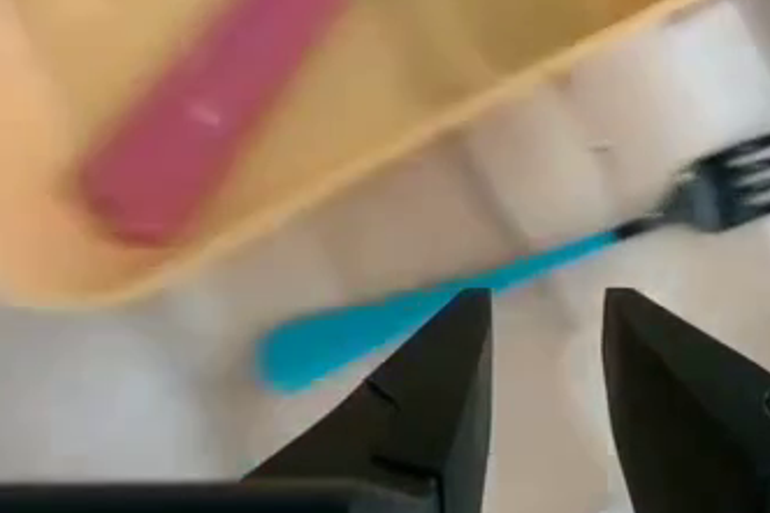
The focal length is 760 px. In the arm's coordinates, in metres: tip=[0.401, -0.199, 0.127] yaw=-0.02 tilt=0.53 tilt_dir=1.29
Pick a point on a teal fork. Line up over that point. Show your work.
Teal fork: at (525, 270)
Spot straight below the gripper: (467, 323)
Gap right in the image ≈ 0.017 m
Gap up in the image ≈ 0.016 m
Image right, in the arm's axes = (cos(yaw), sin(yaw)) = (cos(-0.02), sin(-0.02)) = (1.000, -0.020)
Image up, in the arm's axes = (-sin(yaw), cos(yaw)) = (0.020, 1.000)
Move = gap right × image right + gap up × image up = 0.017 × (1.000, -0.020) + 0.016 × (0.020, 1.000) = (0.017, 0.016) m
Target = tip + move = (0.401, -0.199) + (0.017, 0.016) = (0.418, -0.183) m
Distance to move = √(0.017² + 0.016²) = 0.023 m
Lined up to begin with (within 0.02 m)? 0.023 ≥ 0.02, so no
